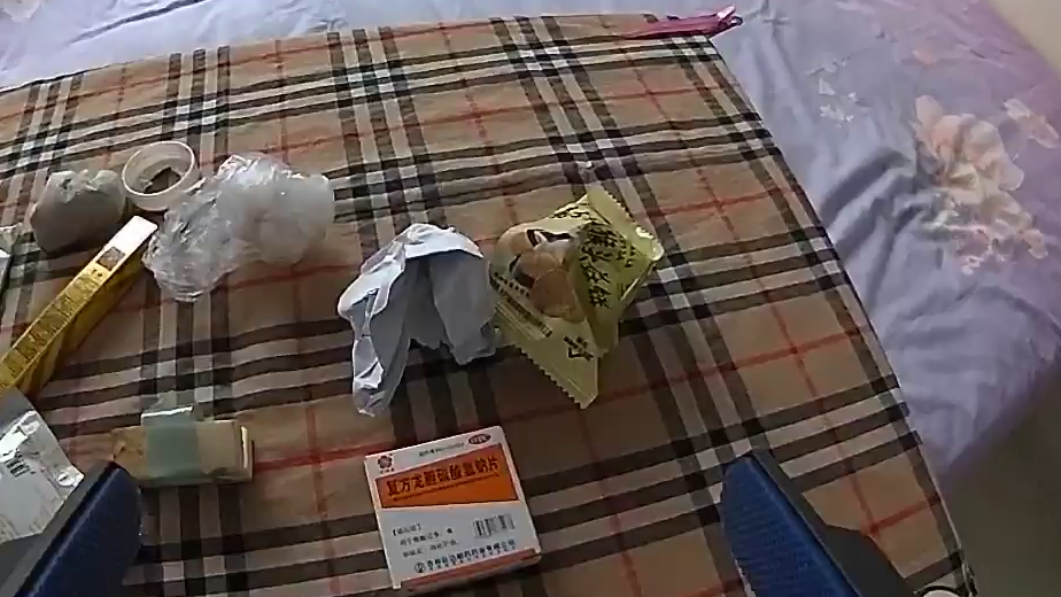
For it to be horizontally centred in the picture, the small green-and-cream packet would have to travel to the right.
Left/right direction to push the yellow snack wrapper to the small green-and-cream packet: left.
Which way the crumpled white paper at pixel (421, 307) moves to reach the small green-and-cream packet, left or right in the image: left.
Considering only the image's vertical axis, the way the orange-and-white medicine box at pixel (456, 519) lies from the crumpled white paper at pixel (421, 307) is down.
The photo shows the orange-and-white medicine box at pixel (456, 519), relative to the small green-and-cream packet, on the right.
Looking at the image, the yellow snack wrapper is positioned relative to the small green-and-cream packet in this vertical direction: up.
